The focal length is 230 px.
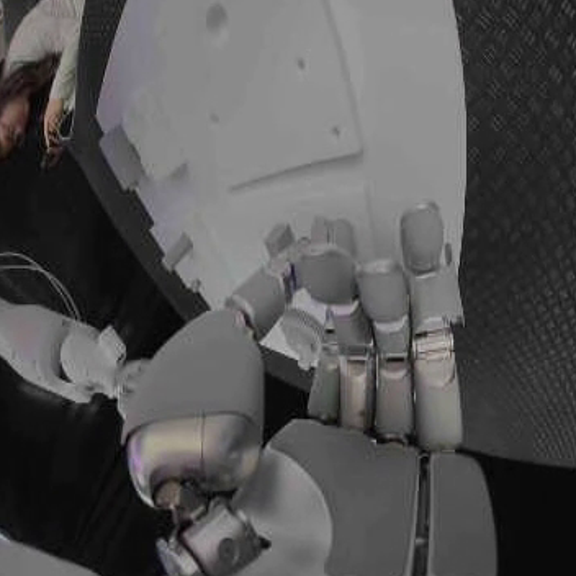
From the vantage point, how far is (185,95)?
0.423 ft

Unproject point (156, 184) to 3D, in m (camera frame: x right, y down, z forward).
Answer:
(-0.162, -0.102, 0.234)

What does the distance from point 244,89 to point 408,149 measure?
0.291 feet

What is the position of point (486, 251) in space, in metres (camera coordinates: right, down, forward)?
(0.111, -0.018, 0.092)

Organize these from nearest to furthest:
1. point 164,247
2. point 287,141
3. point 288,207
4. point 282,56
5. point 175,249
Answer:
point 282,56
point 287,141
point 288,207
point 175,249
point 164,247

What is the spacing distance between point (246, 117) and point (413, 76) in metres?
0.089

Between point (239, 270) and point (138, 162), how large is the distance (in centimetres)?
16.3

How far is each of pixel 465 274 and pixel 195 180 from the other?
0.222m

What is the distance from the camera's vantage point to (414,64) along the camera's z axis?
6.3 cm

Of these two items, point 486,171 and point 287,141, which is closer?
point 486,171

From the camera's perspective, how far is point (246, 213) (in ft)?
0.548

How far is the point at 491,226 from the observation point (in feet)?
0.274

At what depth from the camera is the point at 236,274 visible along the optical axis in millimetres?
249

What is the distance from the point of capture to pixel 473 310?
0.383ft

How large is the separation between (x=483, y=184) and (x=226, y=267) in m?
0.242

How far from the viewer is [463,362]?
0.485ft

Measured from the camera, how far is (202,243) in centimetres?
23.1

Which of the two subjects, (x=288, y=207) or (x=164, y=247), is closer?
(x=288, y=207)

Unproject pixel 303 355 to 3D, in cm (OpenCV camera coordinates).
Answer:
(1.7, 6.2, 24.5)

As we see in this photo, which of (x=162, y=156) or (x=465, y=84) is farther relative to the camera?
(x=162, y=156)

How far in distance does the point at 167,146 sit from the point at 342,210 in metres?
0.156

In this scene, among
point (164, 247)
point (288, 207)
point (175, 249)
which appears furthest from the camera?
point (164, 247)

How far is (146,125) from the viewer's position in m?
0.161
